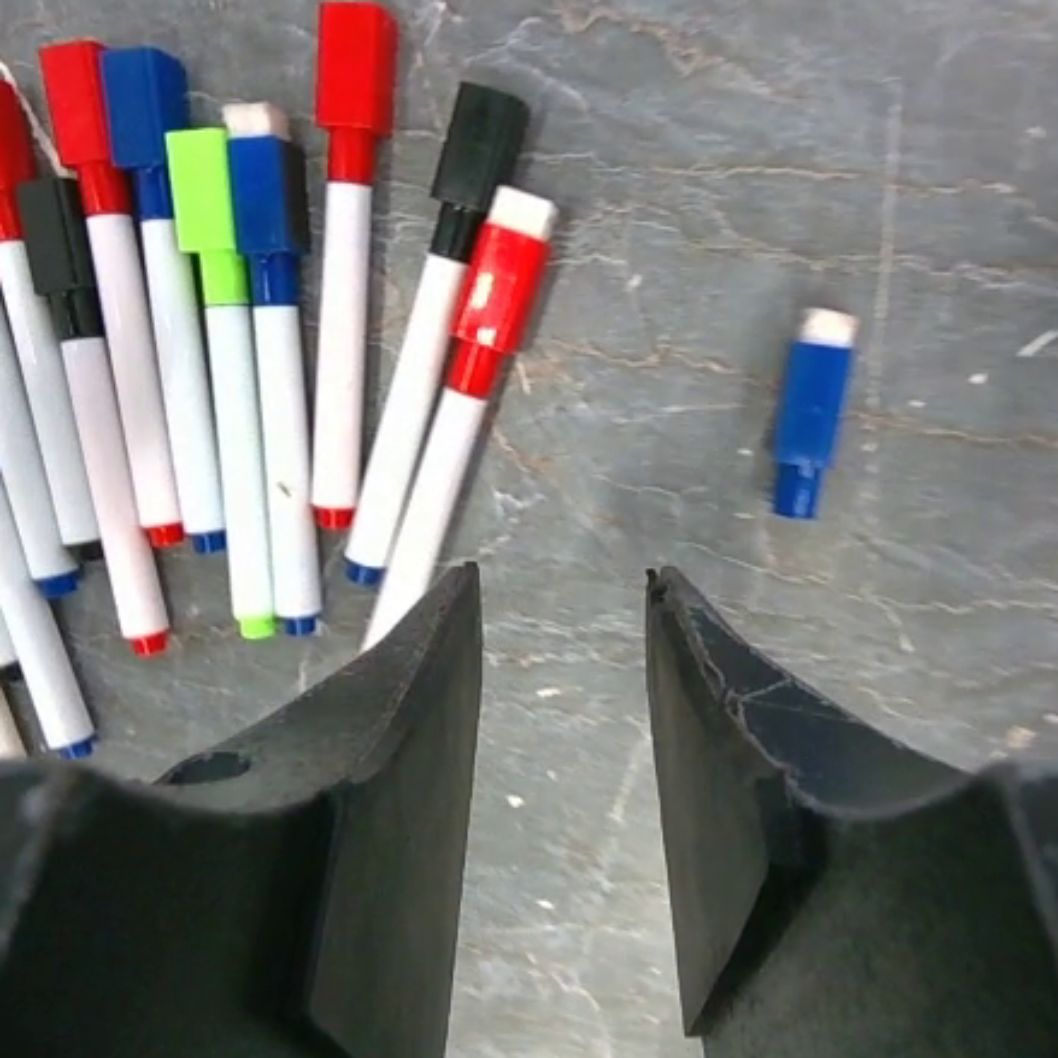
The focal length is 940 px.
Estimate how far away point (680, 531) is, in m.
0.199
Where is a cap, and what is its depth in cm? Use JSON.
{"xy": [357, 30], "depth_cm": 18.0}
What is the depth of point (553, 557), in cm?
20.4
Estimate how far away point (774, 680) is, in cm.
9.9
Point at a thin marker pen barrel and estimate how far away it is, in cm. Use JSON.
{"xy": [485, 138], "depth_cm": 18.1}
